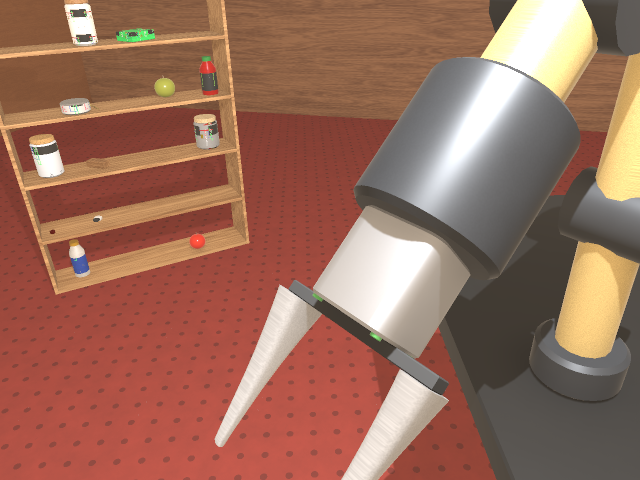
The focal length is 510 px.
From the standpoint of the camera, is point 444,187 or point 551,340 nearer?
point 444,187

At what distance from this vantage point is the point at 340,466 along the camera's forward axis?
1.136 meters

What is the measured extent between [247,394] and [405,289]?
0.304ft

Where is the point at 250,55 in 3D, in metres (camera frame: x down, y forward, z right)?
(-1.335, 3.659, -0.503)

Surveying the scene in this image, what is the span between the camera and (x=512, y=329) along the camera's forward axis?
0.490 meters

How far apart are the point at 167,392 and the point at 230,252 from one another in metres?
0.739

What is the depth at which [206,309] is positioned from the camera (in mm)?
1665

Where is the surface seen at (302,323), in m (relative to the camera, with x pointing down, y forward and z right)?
(0.039, 0.239, -0.008)

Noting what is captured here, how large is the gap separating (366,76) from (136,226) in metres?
2.012

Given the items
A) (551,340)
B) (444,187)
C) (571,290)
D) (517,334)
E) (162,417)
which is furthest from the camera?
(162,417)

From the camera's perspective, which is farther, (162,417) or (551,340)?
(162,417)

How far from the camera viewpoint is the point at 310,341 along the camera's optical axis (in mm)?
1512

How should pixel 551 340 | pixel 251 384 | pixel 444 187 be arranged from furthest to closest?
pixel 551 340
pixel 251 384
pixel 444 187

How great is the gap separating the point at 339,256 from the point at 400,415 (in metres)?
0.068

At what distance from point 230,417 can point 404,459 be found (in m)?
1.031

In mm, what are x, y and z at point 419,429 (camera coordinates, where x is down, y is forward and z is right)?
(72, 193, 38)

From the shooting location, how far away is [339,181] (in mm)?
2604

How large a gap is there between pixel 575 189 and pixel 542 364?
0.493 ft

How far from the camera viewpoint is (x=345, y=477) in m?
0.193

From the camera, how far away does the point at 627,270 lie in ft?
1.194

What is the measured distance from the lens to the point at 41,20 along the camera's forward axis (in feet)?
12.008

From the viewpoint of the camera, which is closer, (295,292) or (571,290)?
(295,292)

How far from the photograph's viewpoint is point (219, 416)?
1.269 m
